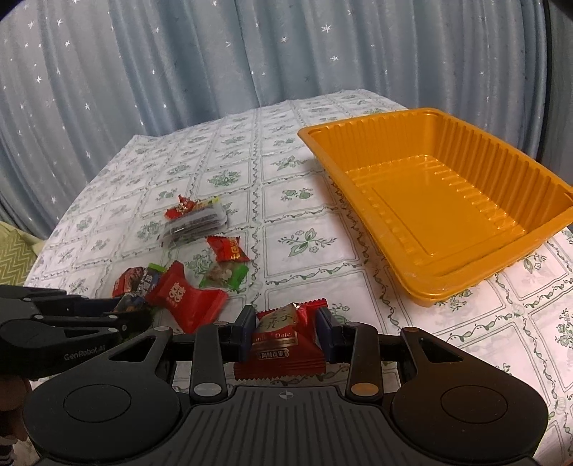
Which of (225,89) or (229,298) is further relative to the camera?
(225,89)

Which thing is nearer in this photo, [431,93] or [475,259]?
[475,259]

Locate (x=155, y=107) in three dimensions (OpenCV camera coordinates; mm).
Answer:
(-431, -467, 727)

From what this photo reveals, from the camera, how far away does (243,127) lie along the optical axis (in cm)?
57.2

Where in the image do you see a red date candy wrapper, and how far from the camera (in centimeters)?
(283, 341), 12.0 centimeters

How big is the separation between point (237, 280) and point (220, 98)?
0.697 meters

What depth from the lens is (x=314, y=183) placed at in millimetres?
336

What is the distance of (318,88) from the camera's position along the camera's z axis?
2.462ft

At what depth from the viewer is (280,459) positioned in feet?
0.122

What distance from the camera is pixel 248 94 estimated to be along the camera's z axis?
2.337 feet

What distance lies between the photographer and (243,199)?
0.344m

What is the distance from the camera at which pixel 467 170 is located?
0.893ft

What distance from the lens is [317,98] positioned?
683 mm

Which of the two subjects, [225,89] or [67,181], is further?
[67,181]

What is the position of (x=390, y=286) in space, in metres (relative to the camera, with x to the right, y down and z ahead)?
(0.083, 0.030, 0.200)

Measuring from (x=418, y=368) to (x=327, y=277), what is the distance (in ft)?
0.520

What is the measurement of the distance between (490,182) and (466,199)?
39mm

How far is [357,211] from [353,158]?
187mm
